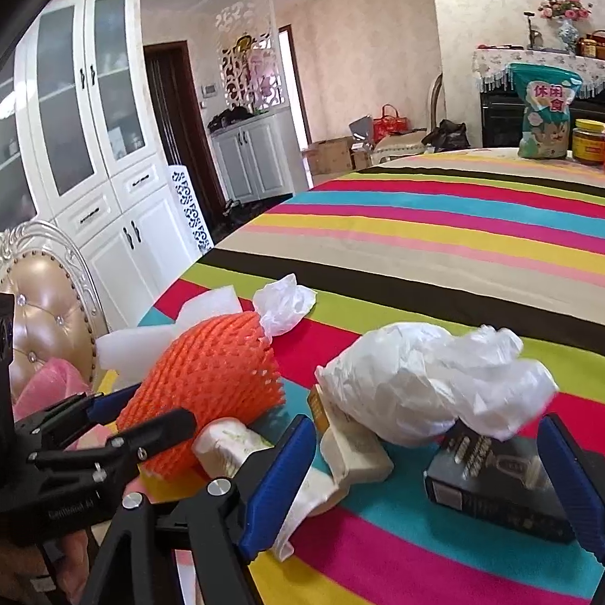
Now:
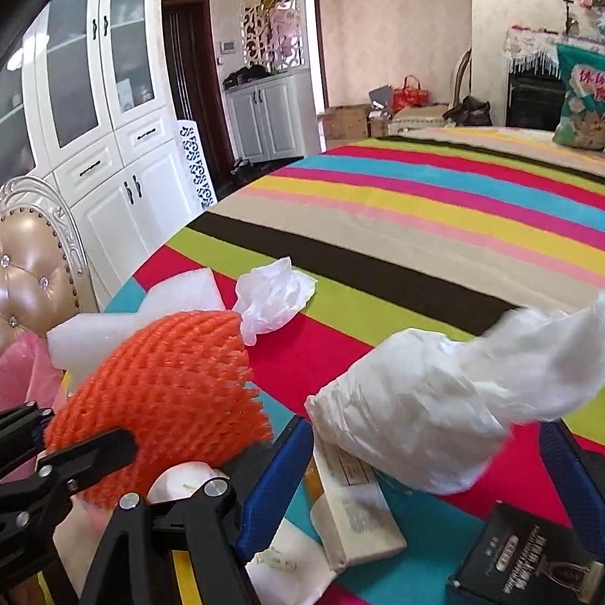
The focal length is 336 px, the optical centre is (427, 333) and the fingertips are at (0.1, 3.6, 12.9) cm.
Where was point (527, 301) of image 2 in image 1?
[489, 291]
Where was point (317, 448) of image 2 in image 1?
[324, 398]
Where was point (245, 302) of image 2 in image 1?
[261, 311]
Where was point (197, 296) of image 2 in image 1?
[226, 305]
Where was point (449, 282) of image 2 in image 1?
[425, 284]
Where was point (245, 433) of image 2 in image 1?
[273, 400]
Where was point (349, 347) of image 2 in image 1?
[346, 338]
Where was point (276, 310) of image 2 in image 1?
[286, 315]
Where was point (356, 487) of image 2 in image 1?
[354, 426]
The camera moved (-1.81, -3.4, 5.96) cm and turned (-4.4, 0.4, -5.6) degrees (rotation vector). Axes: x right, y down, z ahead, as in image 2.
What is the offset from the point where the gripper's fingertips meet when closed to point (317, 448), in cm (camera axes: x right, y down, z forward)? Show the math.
Same point in image 1: (324, 398)
Lens distortion: large, but it has little effect on this depth
Without the rotation = (324, 398) rotated by (4.4, -0.4, 5.6) degrees = (318, 361)
Disparity in y = 361 − 448 = -87 px
Pixels from centre = 361 − 333 = 28 px
Depth = (focal length × move down − pixels from centre × move ahead) ÷ disparity = (336 × (-3.4) − 28 × 5.96) ÷ (-87) = (-1142.4 − 166.88) ÷ (-87) = -1309.28 ÷ (-87) = 15.0 cm
Right of the camera ≈ -5.4 cm
Down from the camera ≈ 5.6 cm
Offset = (right, down, depth) − fingertips = (-5.4, 5.6, 15.0) − (0.1, 3.6, 12.9) = (-5.5, 2.0, 2.1) cm
Would closing now pinch that exact spot? no
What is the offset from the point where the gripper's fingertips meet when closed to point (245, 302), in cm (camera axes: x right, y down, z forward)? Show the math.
Same point in image 1: (261, 311)
Lens distortion: large, but it has little effect on this depth
Without the rotation = (261, 311) rotated by (4.4, -0.4, 5.6) degrees = (261, 268)
Disparity in y = 268 − 302 = -34 px
Pixels from centre = 268 − 333 = -65 px
Depth = (focal length × move down − pixels from centre × move ahead) ÷ disparity = (336 × (-3.4) − (-65) × 5.96) ÷ (-34) = (-1142.4 − (-387.4)) ÷ (-34) = -755 ÷ (-34) = 22.2 cm
Right of the camera ≈ -13.5 cm
Down from the camera ≈ -2.3 cm
Offset = (right, down, depth) − fingertips = (-13.5, -2.3, 22.2) − (0.1, 3.6, 12.9) = (-13.6, -5.9, 9.3) cm
Would closing now pinch that exact spot? no
